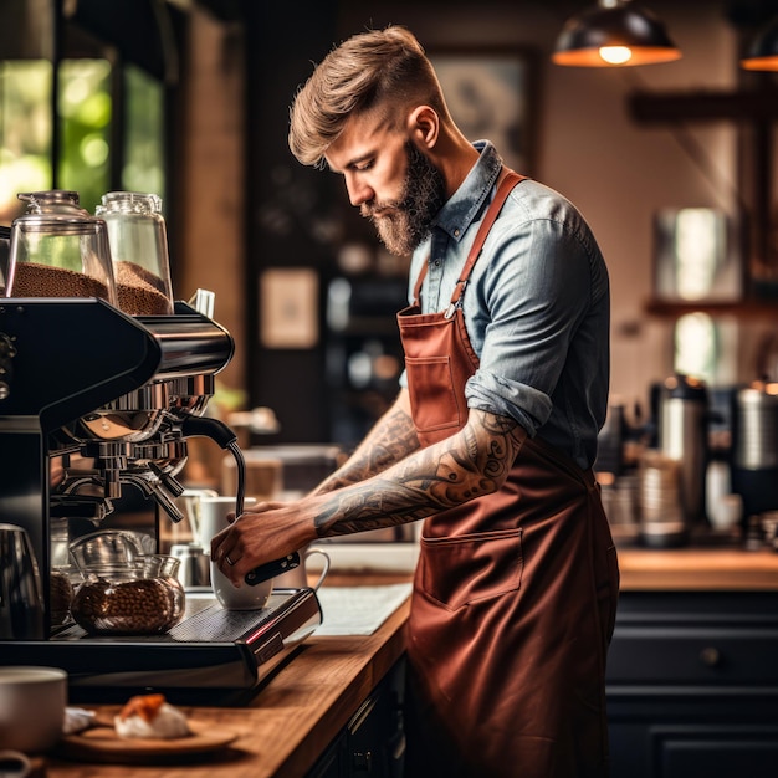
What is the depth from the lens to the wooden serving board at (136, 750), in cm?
192.1
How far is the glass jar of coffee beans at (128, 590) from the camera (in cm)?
220.2
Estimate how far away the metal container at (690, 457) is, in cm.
395.1
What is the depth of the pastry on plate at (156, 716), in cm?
194.4
